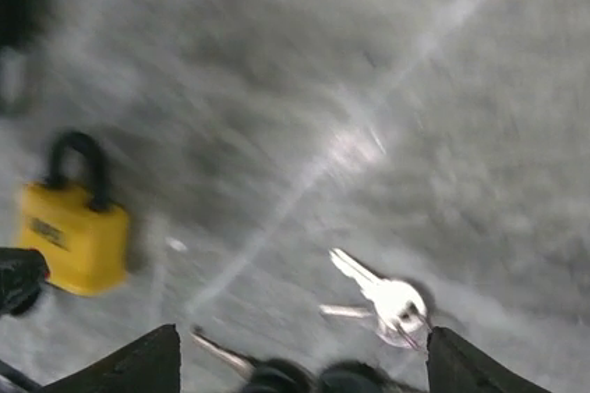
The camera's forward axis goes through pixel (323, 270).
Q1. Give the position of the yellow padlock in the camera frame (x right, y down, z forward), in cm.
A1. -10.1, -1.9, 21.9

